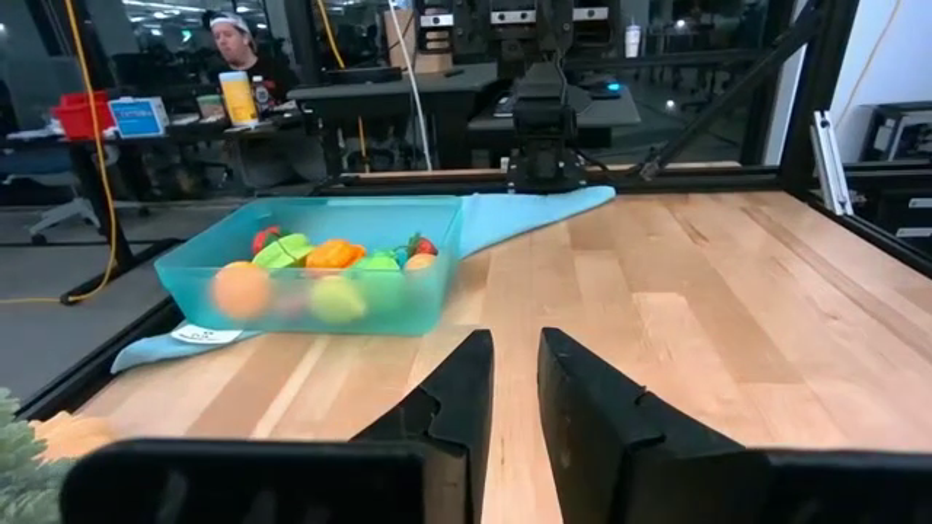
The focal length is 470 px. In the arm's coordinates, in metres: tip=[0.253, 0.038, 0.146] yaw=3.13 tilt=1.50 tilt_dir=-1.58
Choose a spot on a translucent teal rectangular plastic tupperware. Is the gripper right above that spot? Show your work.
Translucent teal rectangular plastic tupperware: pixel (393, 297)
Where the gripper would land: below the picture
Offset right in the picture ≈ -0.078 m
Offset up in the picture ≈ 0.249 m
Picture right, in the arm's axes = (cos(yaw), sin(yaw)) = (cos(3.13), sin(3.13)) = (-1.000, 0.012)
Picture up, in the arm's axes = (-sin(yaw), cos(yaw)) = (-0.012, -1.000)
Move = offset right × picture right + offset up × picture up = -0.078 × (-1.000, 0.012) + 0.249 × (-0.012, -1.000) = (0.075, -0.250) m
Target = tip + move = (0.253, 0.038) + (0.075, -0.250) = (0.328, -0.212) m
Length of the move = √(0.075² + (-0.250)²) = 0.261 m
Lined up (within 0.02 m)? 0.261 ≥ 0.02, so no
